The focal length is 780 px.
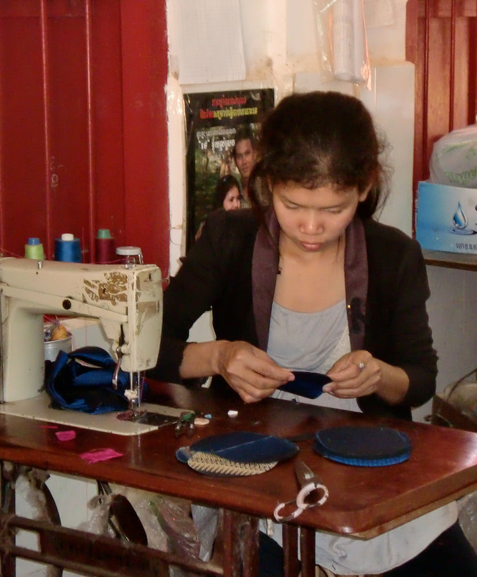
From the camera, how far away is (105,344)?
2062mm

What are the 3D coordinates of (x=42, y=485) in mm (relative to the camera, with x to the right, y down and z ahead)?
(-364, 368, 1452)

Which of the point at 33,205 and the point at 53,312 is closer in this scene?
the point at 53,312

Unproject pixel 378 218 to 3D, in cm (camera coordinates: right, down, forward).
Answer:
(44, -22, 245)

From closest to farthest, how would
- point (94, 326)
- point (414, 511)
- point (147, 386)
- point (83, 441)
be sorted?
point (414, 511) < point (83, 441) < point (147, 386) < point (94, 326)

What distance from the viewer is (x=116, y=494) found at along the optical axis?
1.48 m

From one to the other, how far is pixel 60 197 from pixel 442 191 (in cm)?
114

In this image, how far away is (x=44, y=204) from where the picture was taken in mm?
2254

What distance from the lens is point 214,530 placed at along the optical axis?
134cm

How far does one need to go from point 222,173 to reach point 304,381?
108cm

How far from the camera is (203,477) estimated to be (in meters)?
1.08

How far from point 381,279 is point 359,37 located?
3.00ft

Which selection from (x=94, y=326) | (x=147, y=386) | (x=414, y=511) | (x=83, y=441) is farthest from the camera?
(x=94, y=326)

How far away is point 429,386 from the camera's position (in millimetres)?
1565

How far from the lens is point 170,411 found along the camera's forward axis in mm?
1389

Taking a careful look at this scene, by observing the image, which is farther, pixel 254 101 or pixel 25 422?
pixel 254 101

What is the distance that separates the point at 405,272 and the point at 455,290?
1262 mm

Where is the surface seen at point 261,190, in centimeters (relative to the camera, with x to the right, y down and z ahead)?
(5, -20, 162)

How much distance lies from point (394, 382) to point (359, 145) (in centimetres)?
45

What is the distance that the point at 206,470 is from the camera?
109 centimetres

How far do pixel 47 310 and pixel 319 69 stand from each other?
1.20m

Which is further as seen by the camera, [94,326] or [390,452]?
[94,326]

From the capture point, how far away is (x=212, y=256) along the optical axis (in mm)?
1675
